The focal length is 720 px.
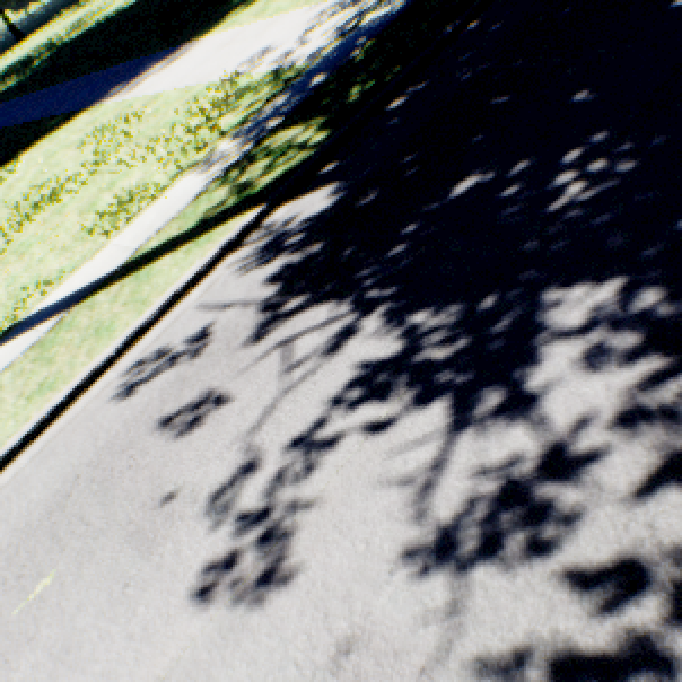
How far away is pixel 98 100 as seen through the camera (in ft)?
76.0

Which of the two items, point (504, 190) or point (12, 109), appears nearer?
point (504, 190)

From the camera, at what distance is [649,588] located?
3.46 metres

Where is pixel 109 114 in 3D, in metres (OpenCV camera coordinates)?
(-6.16, -6.04, 20.60)

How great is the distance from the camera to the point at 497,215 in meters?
6.76

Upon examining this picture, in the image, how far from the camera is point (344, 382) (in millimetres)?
6058

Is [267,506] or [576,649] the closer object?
[576,649]

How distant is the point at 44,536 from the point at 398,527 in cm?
379

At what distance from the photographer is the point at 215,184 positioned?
11.3 meters

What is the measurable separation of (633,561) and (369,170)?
21.1ft

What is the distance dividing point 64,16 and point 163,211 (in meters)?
58.8

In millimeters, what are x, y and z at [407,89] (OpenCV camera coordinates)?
(983, -3518, 10472)

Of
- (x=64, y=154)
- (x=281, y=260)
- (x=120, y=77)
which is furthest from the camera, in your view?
(x=120, y=77)

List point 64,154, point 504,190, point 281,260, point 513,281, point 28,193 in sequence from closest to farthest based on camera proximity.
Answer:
point 513,281, point 504,190, point 281,260, point 28,193, point 64,154

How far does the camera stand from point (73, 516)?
672 centimetres

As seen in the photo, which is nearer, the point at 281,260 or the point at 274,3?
the point at 281,260

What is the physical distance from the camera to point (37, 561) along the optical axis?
647 centimetres

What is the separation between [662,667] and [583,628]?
424mm

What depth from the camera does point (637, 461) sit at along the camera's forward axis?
403 centimetres

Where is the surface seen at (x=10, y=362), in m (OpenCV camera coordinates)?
(-4.45, 0.33, 10.18)

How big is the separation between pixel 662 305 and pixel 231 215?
647 cm

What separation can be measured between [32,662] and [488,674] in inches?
146

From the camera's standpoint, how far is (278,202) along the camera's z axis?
971 centimetres
